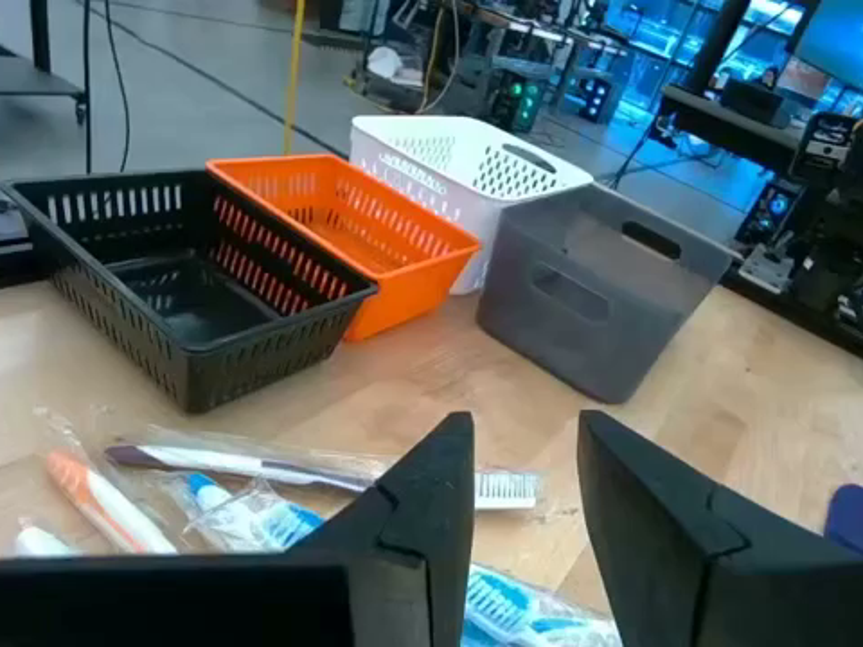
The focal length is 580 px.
so is the white basket at x=430, y=169 left of the tool tip or what yes
The grey bin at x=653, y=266 closer than 290 mm to the fingertips? no
Side of the orange basket at x=349, y=212 with respect to the end effector: left or right? Left for the orange basket at x=349, y=212.
